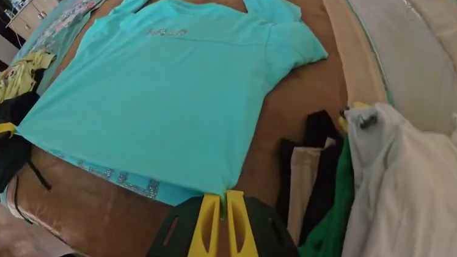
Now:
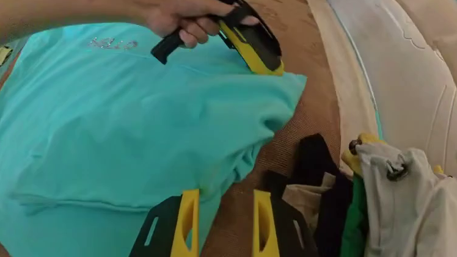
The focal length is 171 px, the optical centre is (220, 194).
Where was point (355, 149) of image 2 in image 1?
[344, 114]
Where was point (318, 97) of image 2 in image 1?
[327, 81]
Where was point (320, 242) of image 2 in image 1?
[320, 189]
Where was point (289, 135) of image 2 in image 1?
[299, 112]
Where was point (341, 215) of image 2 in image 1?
[336, 167]
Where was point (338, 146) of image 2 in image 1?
[345, 121]
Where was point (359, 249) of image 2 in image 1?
[350, 191]
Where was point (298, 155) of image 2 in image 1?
[307, 127]
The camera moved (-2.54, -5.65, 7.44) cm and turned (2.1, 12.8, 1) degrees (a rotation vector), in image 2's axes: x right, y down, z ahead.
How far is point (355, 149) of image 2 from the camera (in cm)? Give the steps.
Match in image 1: (344, 114)
Lens distortion: too large to triangulate
Depth ≈ 15.6 cm
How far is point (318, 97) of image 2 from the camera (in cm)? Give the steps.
Match in image 1: (327, 81)
Lens distortion: too large to triangulate
Depth ≈ 26.8 cm
